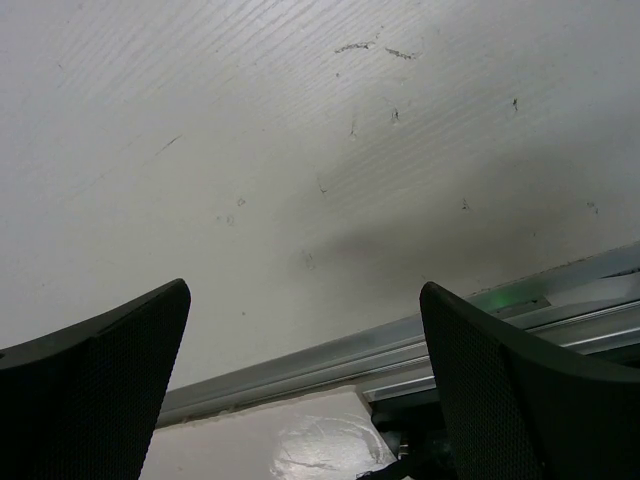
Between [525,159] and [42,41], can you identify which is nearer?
[525,159]

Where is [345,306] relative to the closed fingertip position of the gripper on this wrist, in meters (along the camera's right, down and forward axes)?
(0.022, 0.020, 0.088)

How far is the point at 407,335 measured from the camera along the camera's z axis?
0.238 meters

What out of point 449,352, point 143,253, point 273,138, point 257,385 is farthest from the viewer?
point 257,385

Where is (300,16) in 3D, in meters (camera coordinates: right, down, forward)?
(-0.009, -0.103, 0.174)

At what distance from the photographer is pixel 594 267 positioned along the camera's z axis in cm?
19.5

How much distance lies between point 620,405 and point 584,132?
0.504ft

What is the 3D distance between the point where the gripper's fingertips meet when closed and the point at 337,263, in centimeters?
7.8

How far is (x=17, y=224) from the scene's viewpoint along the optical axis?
0.290 meters

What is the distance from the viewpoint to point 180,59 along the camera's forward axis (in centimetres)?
19.8

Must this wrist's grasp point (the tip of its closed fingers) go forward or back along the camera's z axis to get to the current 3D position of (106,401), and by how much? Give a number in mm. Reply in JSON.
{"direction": "back", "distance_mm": 52}

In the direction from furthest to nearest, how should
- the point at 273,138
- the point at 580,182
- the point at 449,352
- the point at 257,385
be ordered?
the point at 257,385 > the point at 273,138 > the point at 580,182 > the point at 449,352

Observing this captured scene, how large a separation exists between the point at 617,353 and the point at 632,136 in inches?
4.50

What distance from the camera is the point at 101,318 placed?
106 millimetres

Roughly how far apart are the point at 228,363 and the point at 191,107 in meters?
0.182

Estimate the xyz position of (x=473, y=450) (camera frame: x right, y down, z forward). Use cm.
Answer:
(3.7, 5.0, 9.4)

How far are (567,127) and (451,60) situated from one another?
0.057 meters

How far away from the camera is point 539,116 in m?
0.165

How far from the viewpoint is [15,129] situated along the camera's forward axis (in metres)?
0.249

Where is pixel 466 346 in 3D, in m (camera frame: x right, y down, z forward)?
(0.037, 0.025, 0.098)

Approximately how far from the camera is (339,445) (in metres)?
0.287

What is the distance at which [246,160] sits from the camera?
212 mm

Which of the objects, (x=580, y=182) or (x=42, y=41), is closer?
(x=580, y=182)

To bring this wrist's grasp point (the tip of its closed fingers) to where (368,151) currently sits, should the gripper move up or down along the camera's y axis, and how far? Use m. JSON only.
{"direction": "up", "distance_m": 0.063}

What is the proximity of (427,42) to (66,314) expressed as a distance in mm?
332

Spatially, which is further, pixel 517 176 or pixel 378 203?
pixel 378 203

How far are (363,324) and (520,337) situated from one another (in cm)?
15.4
